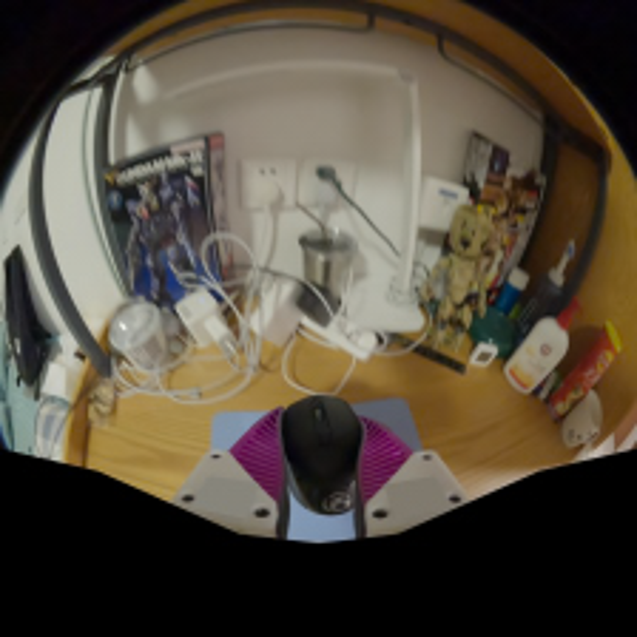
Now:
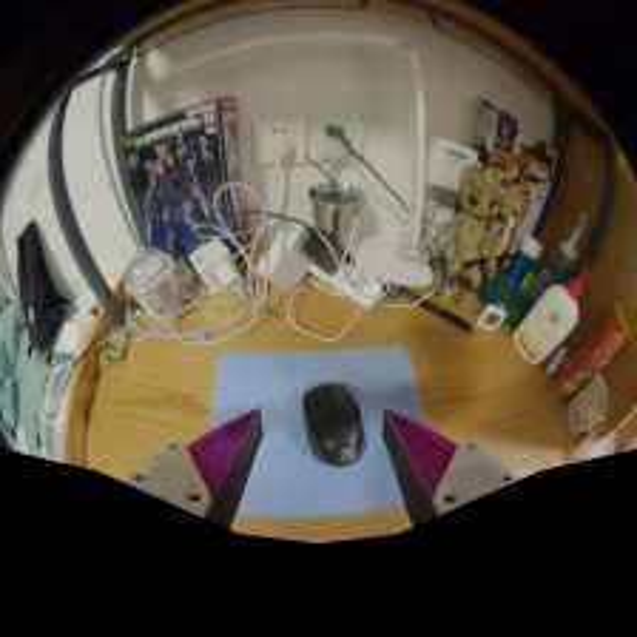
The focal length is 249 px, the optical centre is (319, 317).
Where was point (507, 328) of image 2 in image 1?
[498, 362]
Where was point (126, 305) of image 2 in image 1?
[112, 356]
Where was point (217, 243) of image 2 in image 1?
[204, 293]
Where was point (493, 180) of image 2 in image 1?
[485, 220]
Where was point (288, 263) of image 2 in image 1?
[281, 317]
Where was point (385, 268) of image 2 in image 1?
[376, 315]
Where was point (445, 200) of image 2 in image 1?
[433, 239]
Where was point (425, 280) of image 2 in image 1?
[416, 324]
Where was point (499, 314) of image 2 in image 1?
[490, 351]
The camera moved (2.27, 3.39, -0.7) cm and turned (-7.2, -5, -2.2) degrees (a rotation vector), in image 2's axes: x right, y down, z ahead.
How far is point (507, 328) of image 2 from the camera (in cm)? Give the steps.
Same point in image 1: (498, 362)
Lens distortion: too large to triangulate
Depth ≈ 36.3 cm
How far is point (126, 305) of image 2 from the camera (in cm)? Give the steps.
Same point in image 1: (112, 356)
Lens distortion: too large to triangulate
Depth ≈ 34.9 cm
